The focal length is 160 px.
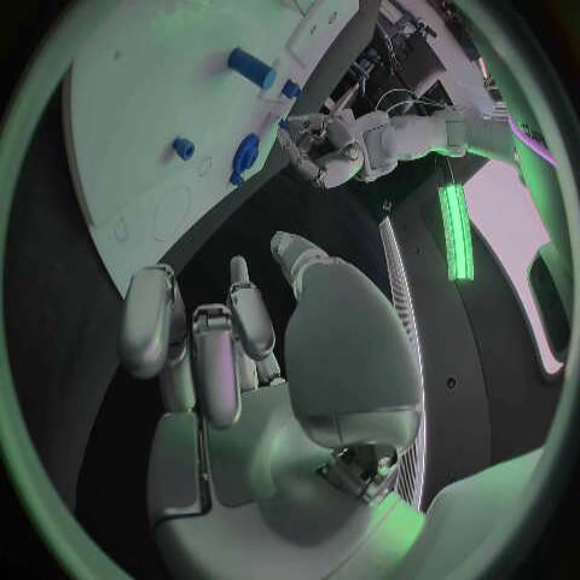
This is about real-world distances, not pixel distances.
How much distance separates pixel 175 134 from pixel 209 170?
9.5 cm

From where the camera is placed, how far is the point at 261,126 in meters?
0.23

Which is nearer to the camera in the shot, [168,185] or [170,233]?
[168,185]

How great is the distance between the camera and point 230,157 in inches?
8.19

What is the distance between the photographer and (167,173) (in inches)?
4.31

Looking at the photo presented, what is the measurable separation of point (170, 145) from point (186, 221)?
0.403ft

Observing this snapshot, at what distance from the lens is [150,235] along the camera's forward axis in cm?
13.5

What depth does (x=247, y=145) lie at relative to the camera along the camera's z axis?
0.708 feet

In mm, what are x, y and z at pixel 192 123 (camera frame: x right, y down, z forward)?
(-80, -112, 99)

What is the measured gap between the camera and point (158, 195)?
11.5 cm

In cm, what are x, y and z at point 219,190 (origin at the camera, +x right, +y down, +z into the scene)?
(-11.5, -13.4, 24.7)

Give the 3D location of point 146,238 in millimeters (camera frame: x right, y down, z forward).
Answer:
(-147, -42, 132)

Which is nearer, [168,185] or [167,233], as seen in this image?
[168,185]

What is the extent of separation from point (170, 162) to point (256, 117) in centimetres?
15.9

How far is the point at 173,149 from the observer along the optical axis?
0.10 m

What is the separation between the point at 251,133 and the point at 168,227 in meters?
0.17

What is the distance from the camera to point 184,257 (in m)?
0.28

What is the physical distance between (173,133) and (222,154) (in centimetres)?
10.9

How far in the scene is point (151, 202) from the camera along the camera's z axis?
111mm

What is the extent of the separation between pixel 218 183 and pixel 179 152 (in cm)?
14.0

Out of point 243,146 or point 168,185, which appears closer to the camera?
point 168,185
